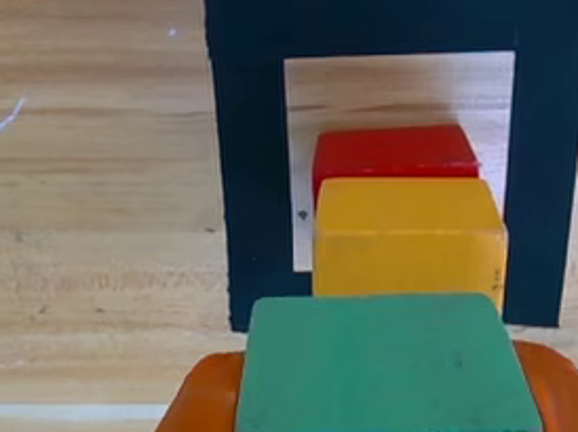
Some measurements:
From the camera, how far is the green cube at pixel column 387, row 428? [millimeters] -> 110 millimeters
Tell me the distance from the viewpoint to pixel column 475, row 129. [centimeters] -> 23.6 centimeters
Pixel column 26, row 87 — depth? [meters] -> 0.242 meters
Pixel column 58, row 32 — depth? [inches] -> 9.3 inches
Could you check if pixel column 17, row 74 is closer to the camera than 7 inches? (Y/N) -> N
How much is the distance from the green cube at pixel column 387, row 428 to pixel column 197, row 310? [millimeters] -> 155 millimeters
